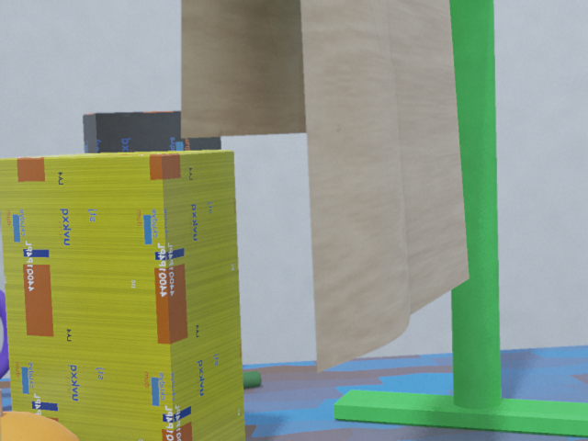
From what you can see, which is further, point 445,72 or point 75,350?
point 75,350

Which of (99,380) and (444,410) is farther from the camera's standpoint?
(444,410)

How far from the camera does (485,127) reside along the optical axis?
1.837 feet

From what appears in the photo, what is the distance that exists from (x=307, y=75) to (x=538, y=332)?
2733 millimetres

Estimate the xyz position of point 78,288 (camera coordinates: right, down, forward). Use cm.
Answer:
(-9.6, 3.0, 46.5)

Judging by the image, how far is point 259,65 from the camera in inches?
12.86

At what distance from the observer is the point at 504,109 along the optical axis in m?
2.87

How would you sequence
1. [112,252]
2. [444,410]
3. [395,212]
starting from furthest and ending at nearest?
[444,410] → [112,252] → [395,212]

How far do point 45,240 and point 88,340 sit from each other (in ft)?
0.16

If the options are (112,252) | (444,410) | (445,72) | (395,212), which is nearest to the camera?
(395,212)

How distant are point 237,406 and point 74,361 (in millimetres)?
83

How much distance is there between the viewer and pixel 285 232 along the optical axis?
3030mm

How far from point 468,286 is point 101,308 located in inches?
8.23

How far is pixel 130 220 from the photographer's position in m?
0.45

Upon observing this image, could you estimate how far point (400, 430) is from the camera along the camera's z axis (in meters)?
0.58

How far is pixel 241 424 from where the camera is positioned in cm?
50.7

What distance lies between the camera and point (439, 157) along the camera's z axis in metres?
0.40

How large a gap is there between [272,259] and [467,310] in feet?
8.15

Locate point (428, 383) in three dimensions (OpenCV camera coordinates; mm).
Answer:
(88, 107, 682)

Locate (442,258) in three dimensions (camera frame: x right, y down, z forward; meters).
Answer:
(0.057, 0.015, 0.402)

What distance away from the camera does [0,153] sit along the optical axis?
320.1 cm

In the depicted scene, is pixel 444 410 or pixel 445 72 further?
pixel 444 410

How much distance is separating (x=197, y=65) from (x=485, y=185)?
0.30 meters
